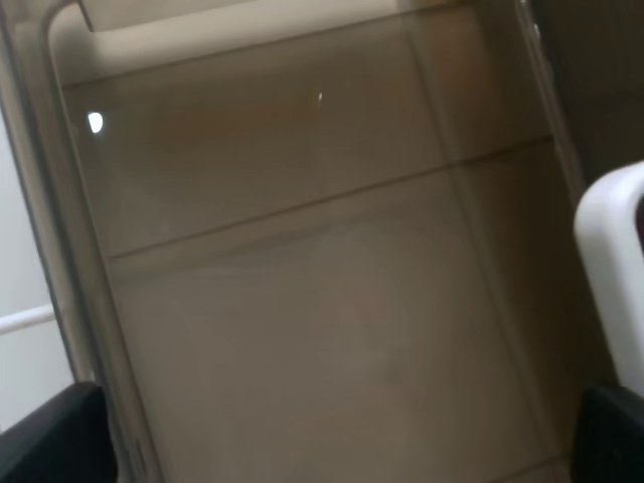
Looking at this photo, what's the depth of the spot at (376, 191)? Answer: About 260 mm from the camera.
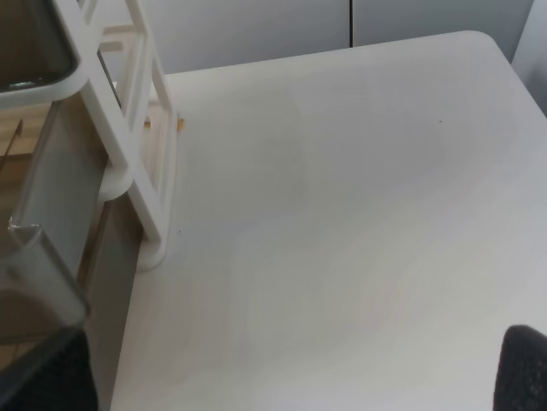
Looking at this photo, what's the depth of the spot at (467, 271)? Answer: About 429 mm from the camera.
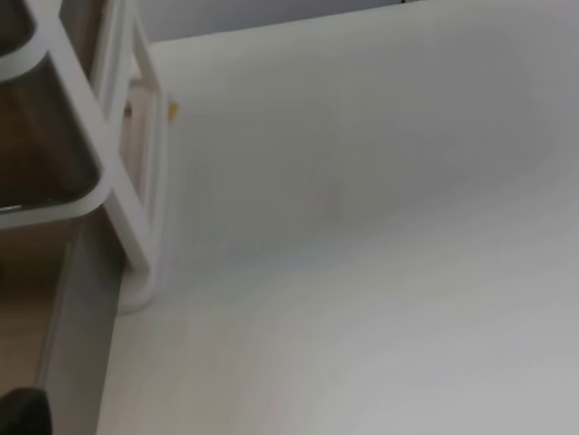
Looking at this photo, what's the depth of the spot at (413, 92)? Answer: About 565 mm from the camera.
